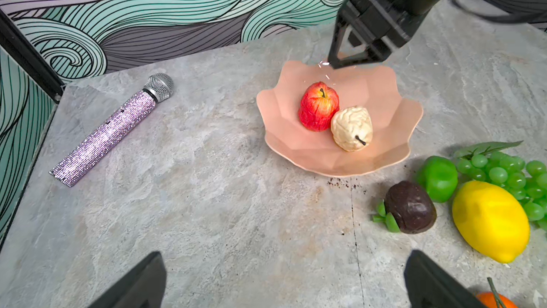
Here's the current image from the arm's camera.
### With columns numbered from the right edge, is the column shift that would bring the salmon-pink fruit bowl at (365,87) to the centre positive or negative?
positive

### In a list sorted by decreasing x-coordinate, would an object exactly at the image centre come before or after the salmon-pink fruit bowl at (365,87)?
after

